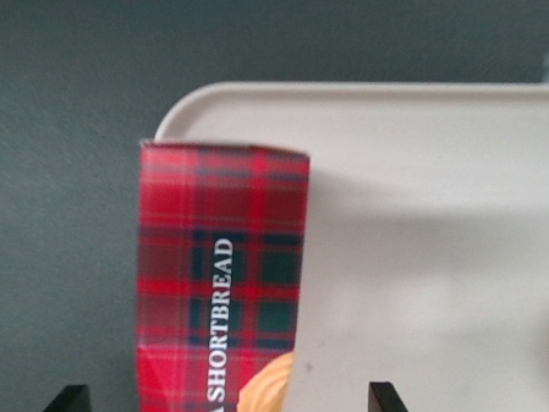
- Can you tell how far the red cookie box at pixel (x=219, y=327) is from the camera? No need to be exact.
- roughly 0.11m
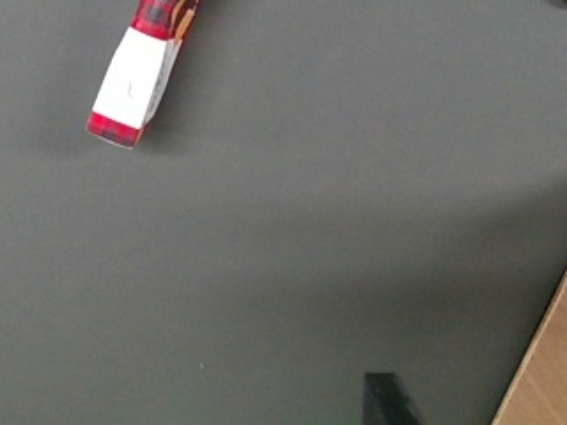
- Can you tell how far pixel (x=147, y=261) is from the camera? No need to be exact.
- roughly 0.68m
